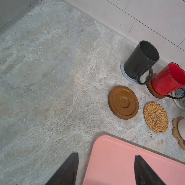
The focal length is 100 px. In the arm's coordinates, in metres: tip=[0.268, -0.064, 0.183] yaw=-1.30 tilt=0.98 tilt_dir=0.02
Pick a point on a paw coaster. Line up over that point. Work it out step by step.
Paw coaster: at (175, 126)
Going straight down, the gripper lands at: (77, 156)
Gap right in the image ≈ 0.346 m
Gap up in the image ≈ 0.088 m
Image right, in the arm's axes = (cos(yaw), sin(yaw)) = (cos(-1.30), sin(-1.30)) = (0.267, -0.964)
Image up, in the arm's axes = (-sin(yaw), cos(yaw)) = (0.964, 0.267)
Move = gap right × image right + gap up × image up = 0.346 × (0.267, -0.964) + 0.088 × (0.964, 0.267) = (0.177, -0.310) m
Goal = tip + move = (0.268, -0.064) + (0.177, -0.310) = (0.445, -0.374) m
Length of the move = √(0.177² + (-0.310)²) = 0.357 m
Already lined up (within 0.02 m)? 0.357 ≥ 0.02, so no
